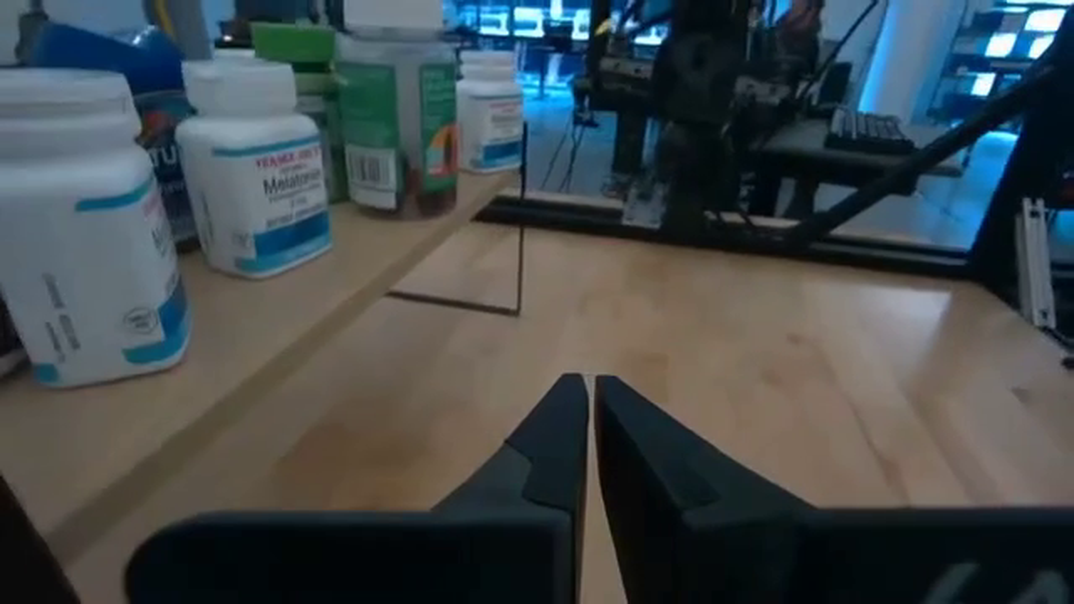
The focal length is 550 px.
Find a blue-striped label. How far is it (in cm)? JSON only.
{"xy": [292, 242], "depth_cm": 23.8}
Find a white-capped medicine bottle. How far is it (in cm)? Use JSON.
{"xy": [91, 284], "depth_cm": 14.7}
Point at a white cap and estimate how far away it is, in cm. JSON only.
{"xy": [232, 84], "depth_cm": 20.5}
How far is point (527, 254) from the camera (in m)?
0.662
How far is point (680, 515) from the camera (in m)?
0.058
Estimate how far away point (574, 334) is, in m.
0.496
